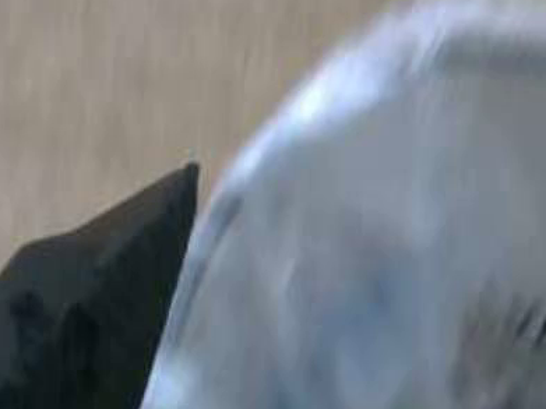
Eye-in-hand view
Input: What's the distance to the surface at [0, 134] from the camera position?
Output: 25.4 inches.
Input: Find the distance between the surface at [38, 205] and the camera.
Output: 23.7 inches.
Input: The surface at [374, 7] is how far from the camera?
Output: 25.3 inches.
